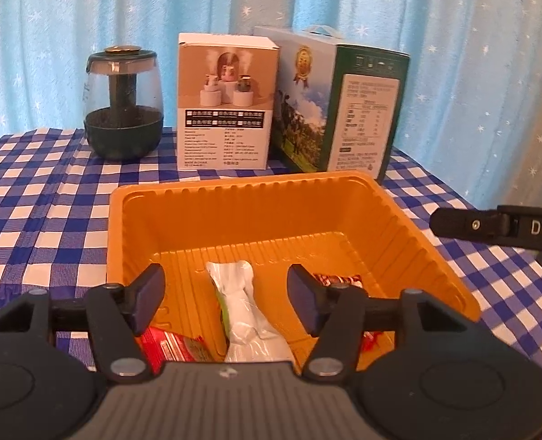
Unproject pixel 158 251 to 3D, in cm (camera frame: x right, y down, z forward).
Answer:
(-11.0, 3.2, 31.7)

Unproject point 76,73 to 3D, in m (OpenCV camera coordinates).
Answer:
(-0.457, -0.345, 0.646)

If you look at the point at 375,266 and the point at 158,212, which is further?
the point at 375,266

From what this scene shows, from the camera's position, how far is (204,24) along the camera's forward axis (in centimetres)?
66.8

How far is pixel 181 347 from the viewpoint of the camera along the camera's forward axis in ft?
0.65

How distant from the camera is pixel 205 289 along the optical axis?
0.30 m

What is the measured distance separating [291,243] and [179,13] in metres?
0.60

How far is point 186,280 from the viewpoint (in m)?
0.30

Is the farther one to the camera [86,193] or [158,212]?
[86,193]

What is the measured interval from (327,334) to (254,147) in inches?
16.78

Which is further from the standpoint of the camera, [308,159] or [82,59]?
[82,59]

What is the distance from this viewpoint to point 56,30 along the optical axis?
575mm

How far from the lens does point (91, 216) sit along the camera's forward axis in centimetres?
35.1

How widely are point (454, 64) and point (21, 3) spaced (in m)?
1.09

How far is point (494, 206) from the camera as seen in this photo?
101.0 cm

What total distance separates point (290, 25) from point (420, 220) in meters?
0.44

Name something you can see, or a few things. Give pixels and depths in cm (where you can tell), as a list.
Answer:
- red packet (173, 348): 19.6 cm
- dark green glass jar (123, 100)
- white product box (224, 100): 43.0 cm
- orange plastic tray (281, 192): 33.9 cm
- green carton (339, 106): 39.4 cm
- small red candy (339, 280)

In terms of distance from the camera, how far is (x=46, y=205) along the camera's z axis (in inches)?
13.67
